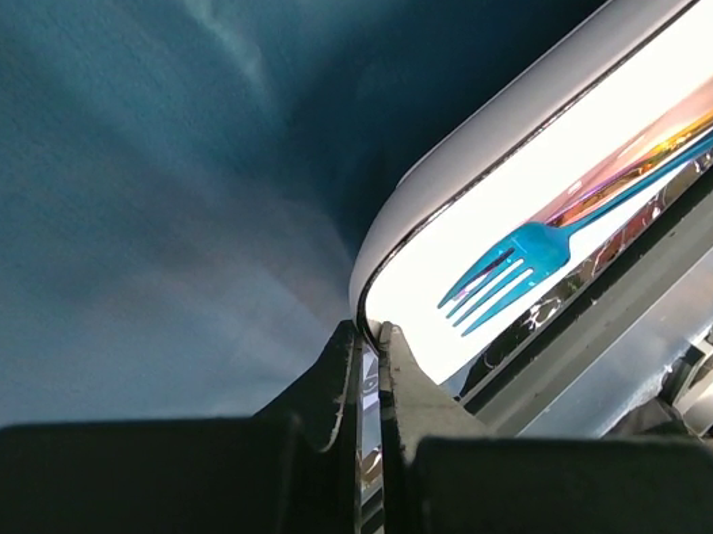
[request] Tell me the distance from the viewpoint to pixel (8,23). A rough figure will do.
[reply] 4 inches.
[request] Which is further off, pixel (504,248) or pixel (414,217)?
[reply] Pixel (504,248).
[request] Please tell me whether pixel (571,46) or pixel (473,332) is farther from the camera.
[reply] Pixel (473,332).
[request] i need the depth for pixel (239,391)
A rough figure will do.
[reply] 8 inches.
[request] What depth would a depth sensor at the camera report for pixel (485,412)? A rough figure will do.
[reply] 15 inches.
